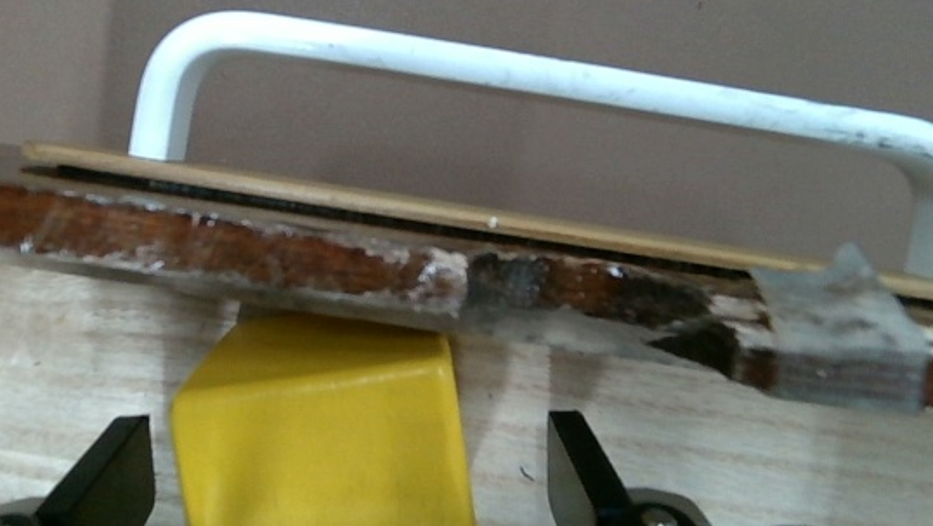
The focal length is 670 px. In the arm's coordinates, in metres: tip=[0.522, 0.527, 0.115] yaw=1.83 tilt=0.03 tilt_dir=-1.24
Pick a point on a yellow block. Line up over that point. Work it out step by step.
Yellow block: at (326, 457)
Where the gripper would land: (350, 426)
Gap right in the picture: about 0.001 m
Gap up in the picture: about 0.022 m (as if seen from straight overhead; perspective puts the point's pixel below the landing spot)
Picture right, in the arm's axes = (cos(yaw), sin(yaw)) = (cos(1.83), sin(1.83)) = (-0.256, 0.967)
Picture up, in the arm's axes = (-sin(yaw), cos(yaw)) = (-0.967, -0.256)
Move = gap right * picture right + gap up * picture up = 0.001 * (-0.256, 0.967) + 0.022 * (-0.967, -0.256) = (-0.022, -0.005) m
New position = tip + move = (0.522, 0.527) + (-0.022, -0.005) = (0.500, 0.522) m
Distance to move = sqrt((-0.022)^2 + (-0.005)^2) = 0.023 m
Already lined up (within 0.02 m)? 0.023 >= 0.02, so no
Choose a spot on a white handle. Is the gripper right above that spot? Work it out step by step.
White handle: at (529, 75)
Where the gripper would land: (350, 426)
Gap right in the picture: about 0.038 m
Gap up in the picture: about 0.083 m
Picture right, in the arm's axes = (cos(yaw), sin(yaw)) = (cos(1.83), sin(1.83)) = (-0.256, 0.967)
Picture up, in the arm's axes = (-sin(yaw), cos(yaw)) = (-0.967, -0.256)
Move = gap right * picture right + gap up * picture up = 0.038 * (-0.256, 0.967) + 0.083 * (-0.967, -0.256) = (-0.090, 0.015) m
New position = tip + move = (0.522, 0.527) + (-0.090, 0.015) = (0.432, 0.542) m
Distance to move = sqrt((-0.090)^2 + 0.015^2) = 0.091 m
Lined up (within 0.02 m)? 0.091 >= 0.02, so no
